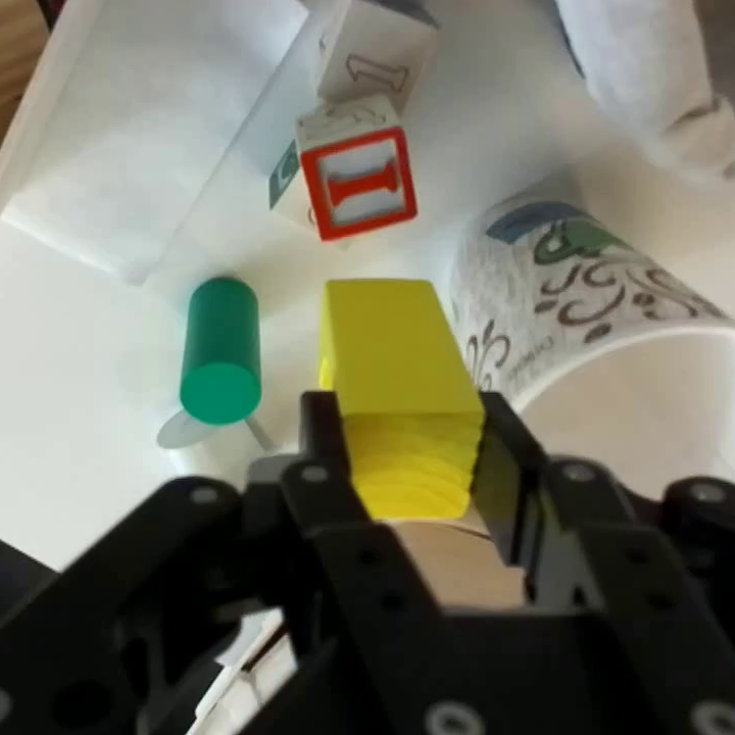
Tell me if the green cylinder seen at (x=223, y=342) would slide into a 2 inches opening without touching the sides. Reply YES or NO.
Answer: YES
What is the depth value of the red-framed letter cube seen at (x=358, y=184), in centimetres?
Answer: 21.3 centimetres
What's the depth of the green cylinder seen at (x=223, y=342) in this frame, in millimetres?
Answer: 259 millimetres
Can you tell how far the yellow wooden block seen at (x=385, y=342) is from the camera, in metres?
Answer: 0.174 metres
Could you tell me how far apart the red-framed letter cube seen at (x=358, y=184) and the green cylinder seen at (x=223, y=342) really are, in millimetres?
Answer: 76 millimetres
